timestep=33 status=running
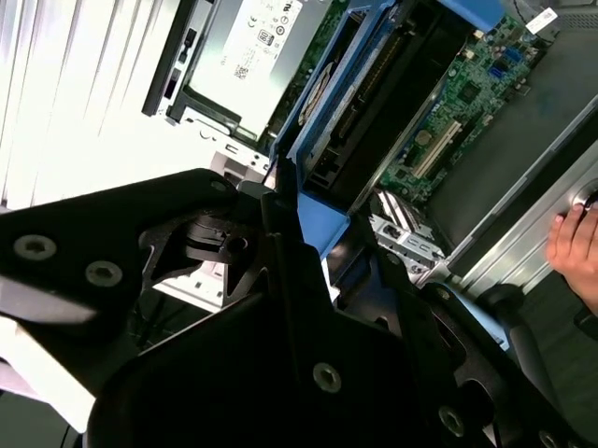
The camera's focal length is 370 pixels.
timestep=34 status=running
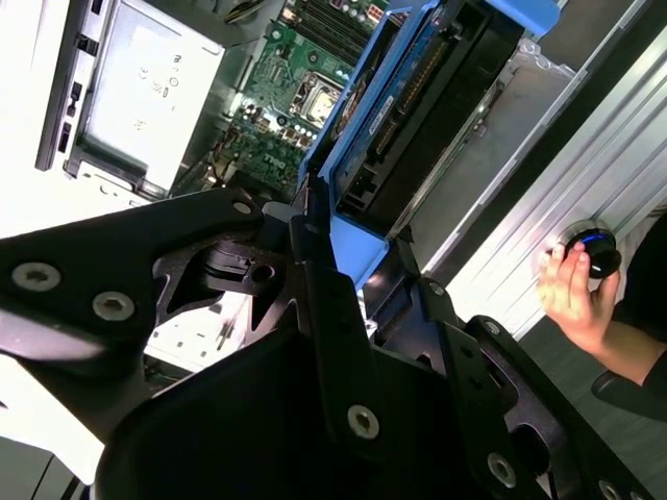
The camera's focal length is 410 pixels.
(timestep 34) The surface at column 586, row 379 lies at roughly 69.2 in from the camera.
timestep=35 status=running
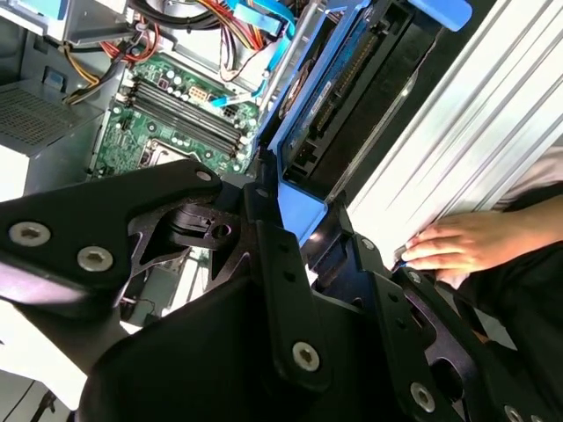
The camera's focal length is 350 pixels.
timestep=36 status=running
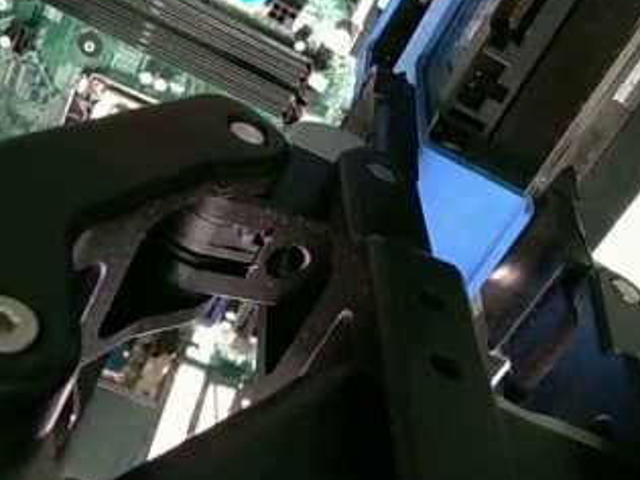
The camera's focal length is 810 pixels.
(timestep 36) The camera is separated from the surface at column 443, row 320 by 3.4 in.
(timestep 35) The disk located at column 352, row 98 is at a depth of 5.2 in.
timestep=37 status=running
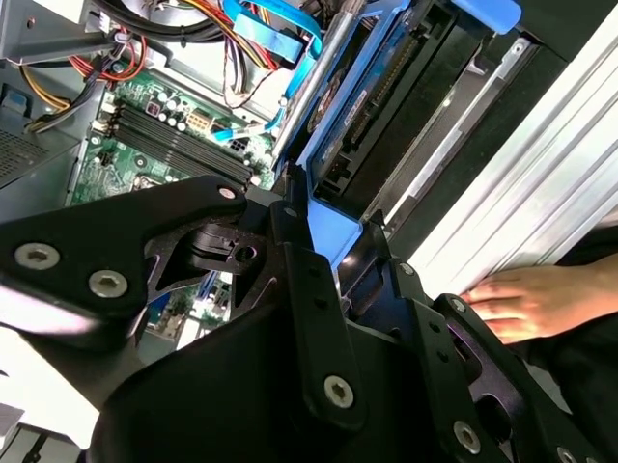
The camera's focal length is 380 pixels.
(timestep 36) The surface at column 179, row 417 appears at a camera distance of 18.7 in.
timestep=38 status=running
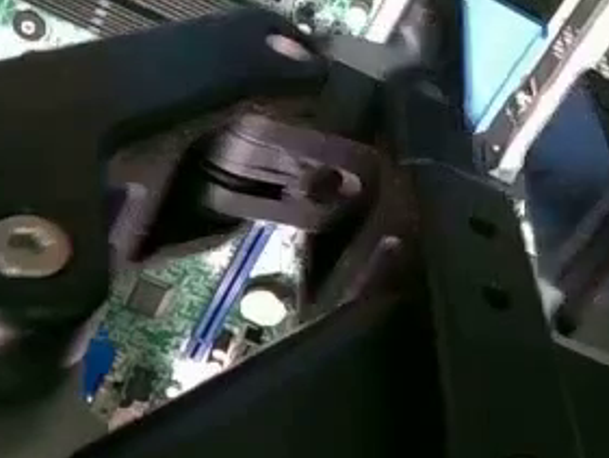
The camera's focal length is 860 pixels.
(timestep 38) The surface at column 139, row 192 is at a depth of 3.8 in.
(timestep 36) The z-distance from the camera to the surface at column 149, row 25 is 15.4 in.
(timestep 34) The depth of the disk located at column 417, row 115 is 5.2 in.
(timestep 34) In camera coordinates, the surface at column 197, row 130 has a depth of 13.8 in.
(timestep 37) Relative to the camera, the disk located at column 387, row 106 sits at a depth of 5.2 in.
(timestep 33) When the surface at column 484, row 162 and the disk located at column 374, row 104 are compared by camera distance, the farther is the surface at column 484, row 162.
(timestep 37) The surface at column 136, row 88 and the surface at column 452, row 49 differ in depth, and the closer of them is the surface at column 452, row 49.
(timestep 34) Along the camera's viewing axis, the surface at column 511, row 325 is 24.7 in out.
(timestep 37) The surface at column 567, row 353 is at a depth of 26.9 in.
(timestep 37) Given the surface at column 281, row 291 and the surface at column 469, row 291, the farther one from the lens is the surface at column 469, row 291.
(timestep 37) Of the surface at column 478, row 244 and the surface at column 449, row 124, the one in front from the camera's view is the surface at column 449, row 124.
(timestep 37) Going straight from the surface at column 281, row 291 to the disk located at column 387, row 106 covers 3.2 in.
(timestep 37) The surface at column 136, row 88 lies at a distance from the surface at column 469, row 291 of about 16.9 in.
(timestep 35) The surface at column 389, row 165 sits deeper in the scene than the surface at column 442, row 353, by 14.6 in.
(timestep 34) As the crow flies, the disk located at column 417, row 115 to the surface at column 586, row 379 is 80.2 in.
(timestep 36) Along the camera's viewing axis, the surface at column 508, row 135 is 5.6 in out.
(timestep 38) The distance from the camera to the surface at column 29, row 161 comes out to 3.1 in.
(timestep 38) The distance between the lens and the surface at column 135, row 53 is 3.8 in.
